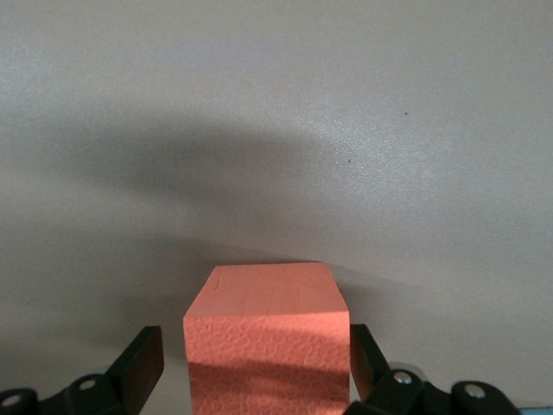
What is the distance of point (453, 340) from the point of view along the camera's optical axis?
184 mm

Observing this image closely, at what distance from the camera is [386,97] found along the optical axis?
0.542 feet

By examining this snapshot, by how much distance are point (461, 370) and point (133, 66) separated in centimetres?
23.9

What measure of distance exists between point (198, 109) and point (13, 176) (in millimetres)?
102

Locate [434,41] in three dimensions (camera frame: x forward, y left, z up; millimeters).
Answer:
(161, -76, 81)

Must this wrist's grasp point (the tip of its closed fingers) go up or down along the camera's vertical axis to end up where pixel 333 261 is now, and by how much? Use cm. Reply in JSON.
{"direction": "up", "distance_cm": 3.2}

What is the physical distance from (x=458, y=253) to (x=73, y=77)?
8.53 inches

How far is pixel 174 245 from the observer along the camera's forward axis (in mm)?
176

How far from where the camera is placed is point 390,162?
0.557ft

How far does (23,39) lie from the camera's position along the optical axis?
161mm

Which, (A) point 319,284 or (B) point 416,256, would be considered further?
(B) point 416,256

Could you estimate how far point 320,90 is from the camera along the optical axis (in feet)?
0.540

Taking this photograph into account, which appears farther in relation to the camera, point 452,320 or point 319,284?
point 452,320

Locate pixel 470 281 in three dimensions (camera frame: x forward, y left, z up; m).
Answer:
(0.179, -0.104, -0.039)

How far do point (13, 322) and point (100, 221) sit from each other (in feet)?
0.254

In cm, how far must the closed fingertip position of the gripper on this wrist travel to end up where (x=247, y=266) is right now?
3.2

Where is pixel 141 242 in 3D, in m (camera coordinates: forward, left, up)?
(0.176, 0.072, -0.018)

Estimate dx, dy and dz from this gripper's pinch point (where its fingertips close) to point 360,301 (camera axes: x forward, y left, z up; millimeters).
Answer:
(17, -55, 10)

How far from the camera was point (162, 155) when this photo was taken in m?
0.169

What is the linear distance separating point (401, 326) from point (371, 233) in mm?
55

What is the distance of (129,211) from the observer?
17.3 centimetres

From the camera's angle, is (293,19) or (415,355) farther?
(415,355)

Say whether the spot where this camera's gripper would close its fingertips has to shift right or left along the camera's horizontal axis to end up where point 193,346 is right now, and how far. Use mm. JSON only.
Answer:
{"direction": "left", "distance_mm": 20}

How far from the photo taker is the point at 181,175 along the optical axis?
171 millimetres
